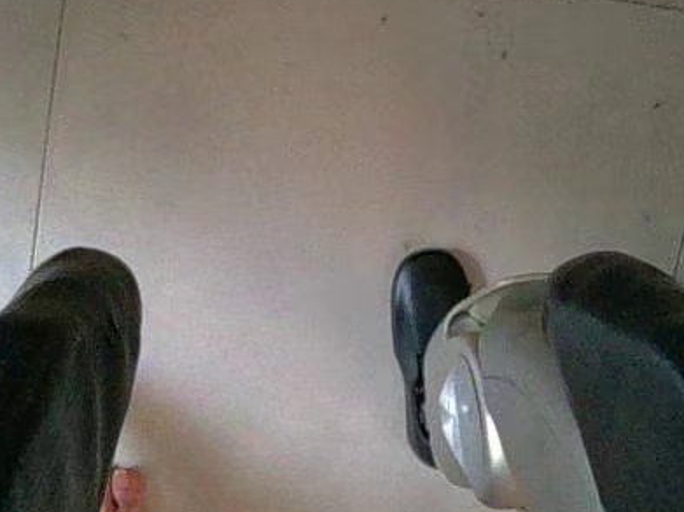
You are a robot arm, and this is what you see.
estimated depth of the surface at x=648, y=388: 77 mm
the surface at x=90, y=81 range from camera: 623 mm
depth reading for the surface at x=572, y=41: 614 mm
